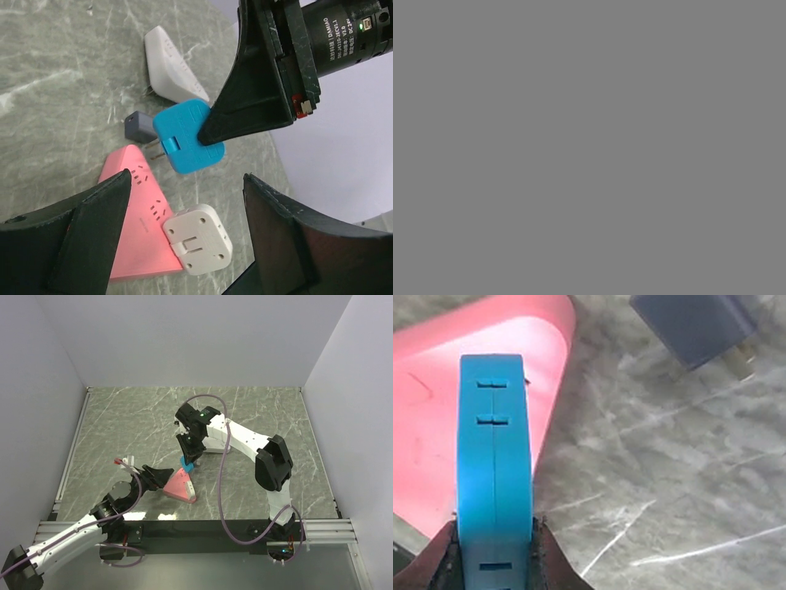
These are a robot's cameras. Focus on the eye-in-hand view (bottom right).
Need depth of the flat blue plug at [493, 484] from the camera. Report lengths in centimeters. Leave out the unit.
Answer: 11.7
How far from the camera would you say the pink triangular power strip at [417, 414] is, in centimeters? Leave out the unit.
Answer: 22.0
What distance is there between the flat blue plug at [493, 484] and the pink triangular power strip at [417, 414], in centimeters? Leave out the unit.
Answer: 11.7
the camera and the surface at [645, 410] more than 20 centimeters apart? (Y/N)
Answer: Y.
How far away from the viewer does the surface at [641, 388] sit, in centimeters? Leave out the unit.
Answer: 23.6
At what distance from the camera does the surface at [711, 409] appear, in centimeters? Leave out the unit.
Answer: 23.4
